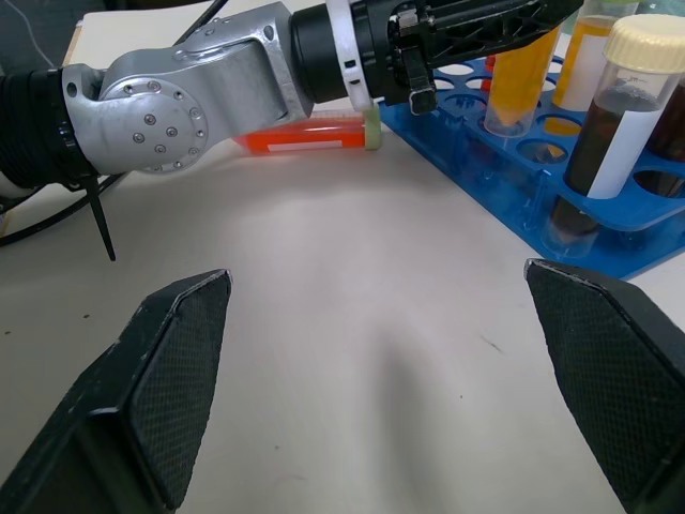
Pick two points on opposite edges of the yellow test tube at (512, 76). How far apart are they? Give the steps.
True size ≈ 3.1 cm
Opposite edges: (493, 71), (543, 86)
Size in pixels = sqrt((543 - 493)^2 + (86 - 71)^2) = 52 px
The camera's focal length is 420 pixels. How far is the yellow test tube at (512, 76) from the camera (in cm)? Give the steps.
Depth = focal length * true size / size in pixels = 420 * 3.1 / 52 = 25.0 cm
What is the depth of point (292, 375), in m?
0.187
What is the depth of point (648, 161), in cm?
22.5
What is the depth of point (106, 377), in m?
0.060
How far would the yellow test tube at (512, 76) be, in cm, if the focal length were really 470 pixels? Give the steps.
Depth = focal length * true size / size in pixels = 470 * 3.1 / 52 = 28.0 cm
